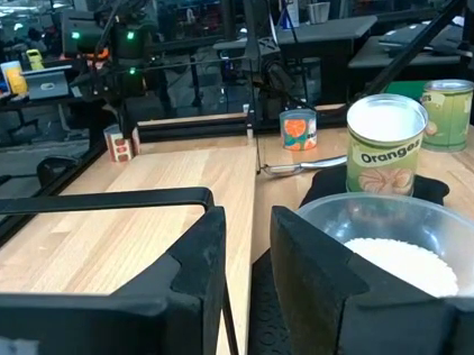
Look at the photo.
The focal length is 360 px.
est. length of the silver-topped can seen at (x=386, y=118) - 95 mm
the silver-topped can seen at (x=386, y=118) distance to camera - 333 mm
